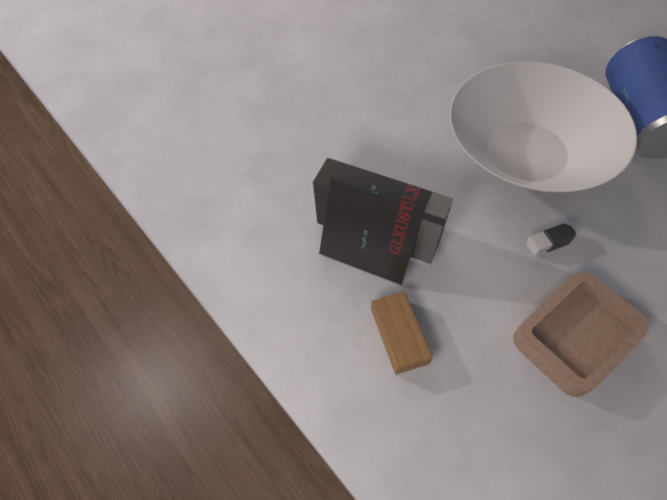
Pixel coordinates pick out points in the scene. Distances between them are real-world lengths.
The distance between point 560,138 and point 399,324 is 29 cm.
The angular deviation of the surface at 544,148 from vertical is 90°.
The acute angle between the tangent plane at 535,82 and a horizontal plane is 44°.
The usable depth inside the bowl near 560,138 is 4 cm.
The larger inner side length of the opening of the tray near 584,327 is 7 cm.
